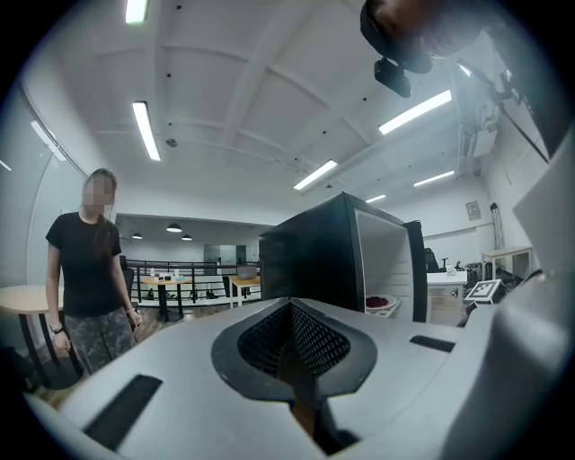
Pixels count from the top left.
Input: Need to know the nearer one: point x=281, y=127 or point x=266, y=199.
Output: Pretty sure it's point x=281, y=127.
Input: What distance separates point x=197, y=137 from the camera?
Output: 2.36 metres.
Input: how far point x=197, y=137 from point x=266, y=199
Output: It comes to 2.47 metres.
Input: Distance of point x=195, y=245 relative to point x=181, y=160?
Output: About 2.66 metres apart.
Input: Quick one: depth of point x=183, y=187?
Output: Looks like 2.88 metres.
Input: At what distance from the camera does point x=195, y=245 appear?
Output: It's 4.03 metres away.
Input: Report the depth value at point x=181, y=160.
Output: Approximately 2.79 metres.
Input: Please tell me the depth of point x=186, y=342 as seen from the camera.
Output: Somewhere near 0.05 metres.
